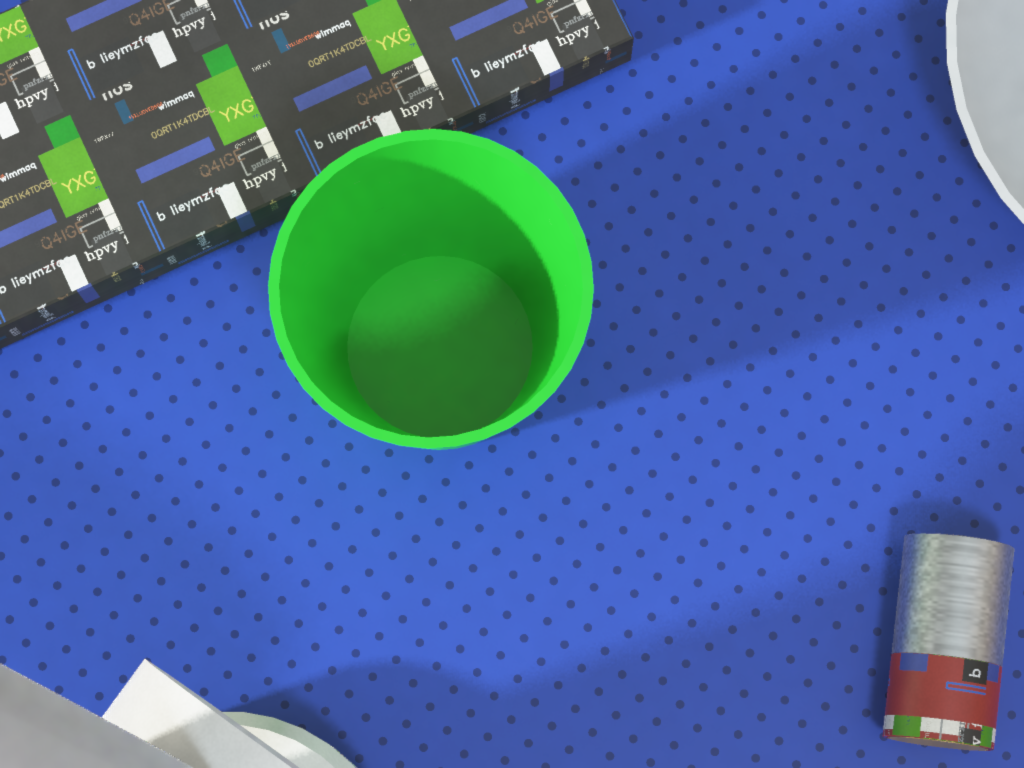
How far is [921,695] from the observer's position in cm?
86.6

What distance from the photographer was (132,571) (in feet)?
2.97

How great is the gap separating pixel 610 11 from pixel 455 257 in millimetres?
90

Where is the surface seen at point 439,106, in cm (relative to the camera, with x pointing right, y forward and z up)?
(-2.2, 90.0, 8.5)

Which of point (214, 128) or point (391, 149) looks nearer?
point (391, 149)

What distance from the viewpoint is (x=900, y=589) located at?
88.4 cm

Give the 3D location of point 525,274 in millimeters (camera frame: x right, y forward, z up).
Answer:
(4, 891, 33)

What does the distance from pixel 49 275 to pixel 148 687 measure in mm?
212

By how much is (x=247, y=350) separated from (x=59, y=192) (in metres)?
0.08

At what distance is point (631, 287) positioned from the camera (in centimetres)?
91.8

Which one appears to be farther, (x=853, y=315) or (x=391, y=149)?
(x=853, y=315)

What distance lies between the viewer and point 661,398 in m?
0.91

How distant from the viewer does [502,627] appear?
35.47 inches

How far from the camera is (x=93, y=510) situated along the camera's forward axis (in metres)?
0.91

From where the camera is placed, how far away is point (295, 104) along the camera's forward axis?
0.90 meters

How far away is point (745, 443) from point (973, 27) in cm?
14.4
